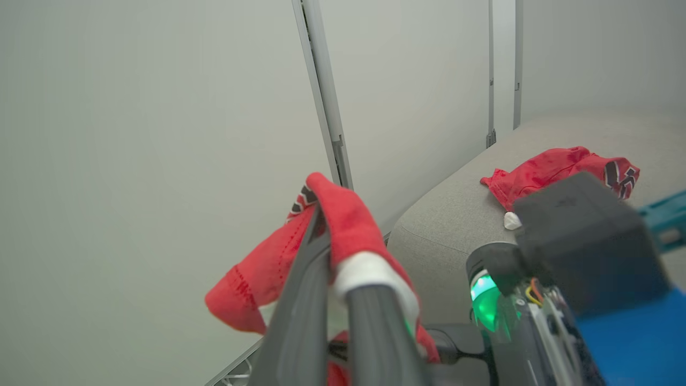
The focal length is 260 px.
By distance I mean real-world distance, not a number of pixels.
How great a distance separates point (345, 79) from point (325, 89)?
2.87 inches

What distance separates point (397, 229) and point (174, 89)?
526 millimetres

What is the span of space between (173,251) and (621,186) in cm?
78.2

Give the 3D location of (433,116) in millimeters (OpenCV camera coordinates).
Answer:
(368, -285, 1067)

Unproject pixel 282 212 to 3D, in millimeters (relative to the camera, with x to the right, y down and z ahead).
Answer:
(-157, 67, 667)

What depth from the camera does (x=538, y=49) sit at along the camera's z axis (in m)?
1.21

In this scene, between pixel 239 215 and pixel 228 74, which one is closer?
pixel 228 74

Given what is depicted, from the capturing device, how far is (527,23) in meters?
1.20

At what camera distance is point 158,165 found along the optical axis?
474mm

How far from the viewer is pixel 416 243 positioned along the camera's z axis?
53.0 centimetres

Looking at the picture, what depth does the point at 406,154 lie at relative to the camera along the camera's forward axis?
99.3cm

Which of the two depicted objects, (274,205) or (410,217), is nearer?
(410,217)

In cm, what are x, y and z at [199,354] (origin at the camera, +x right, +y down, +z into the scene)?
(-32.9, 38.4, 58.0)

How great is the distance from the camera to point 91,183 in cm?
41.2

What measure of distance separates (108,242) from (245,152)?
294 millimetres

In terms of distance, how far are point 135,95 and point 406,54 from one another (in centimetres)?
78.3

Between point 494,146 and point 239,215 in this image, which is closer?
point 239,215

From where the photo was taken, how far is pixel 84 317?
1.407 feet

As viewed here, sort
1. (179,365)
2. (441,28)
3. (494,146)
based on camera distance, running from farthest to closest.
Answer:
(441,28) → (494,146) → (179,365)

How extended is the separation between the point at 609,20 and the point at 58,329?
1872 mm

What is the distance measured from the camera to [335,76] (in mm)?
708

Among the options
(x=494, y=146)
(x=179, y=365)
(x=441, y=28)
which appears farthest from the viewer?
(x=441, y=28)

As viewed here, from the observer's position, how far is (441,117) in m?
1.11
